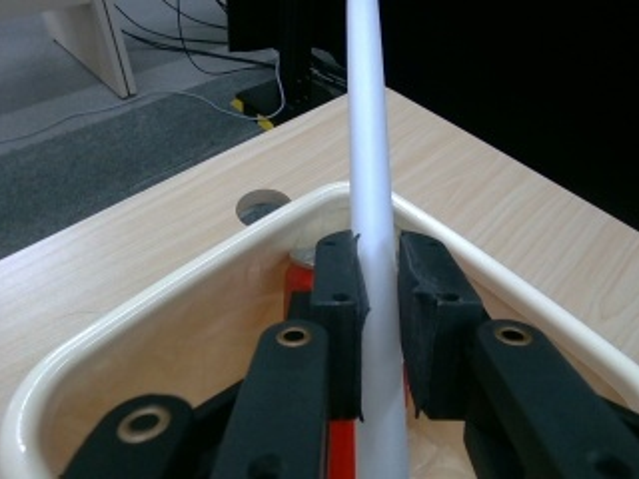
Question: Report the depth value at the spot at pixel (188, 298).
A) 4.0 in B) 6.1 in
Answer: B)

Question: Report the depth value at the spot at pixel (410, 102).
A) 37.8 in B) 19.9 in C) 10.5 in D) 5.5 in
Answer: B)

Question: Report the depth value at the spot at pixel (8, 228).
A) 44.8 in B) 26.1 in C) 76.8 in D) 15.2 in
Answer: A)

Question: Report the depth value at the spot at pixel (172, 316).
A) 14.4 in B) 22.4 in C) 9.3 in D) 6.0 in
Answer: D)

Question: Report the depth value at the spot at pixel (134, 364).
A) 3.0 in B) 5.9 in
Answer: B)

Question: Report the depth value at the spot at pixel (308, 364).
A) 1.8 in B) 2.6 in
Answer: B)

